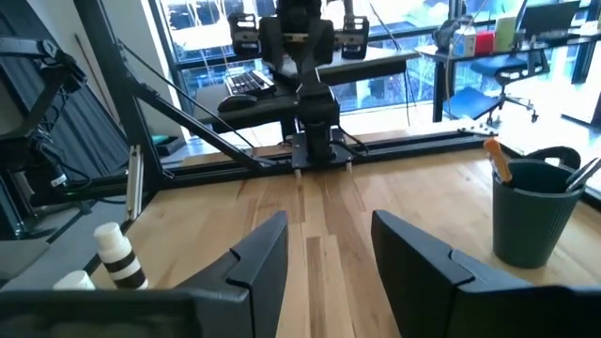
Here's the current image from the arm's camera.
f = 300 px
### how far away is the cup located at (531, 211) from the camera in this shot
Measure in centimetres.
Roughly 30.6 centimetres.

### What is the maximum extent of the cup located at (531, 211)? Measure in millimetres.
I make the cup located at (531, 211) about 120 millimetres.

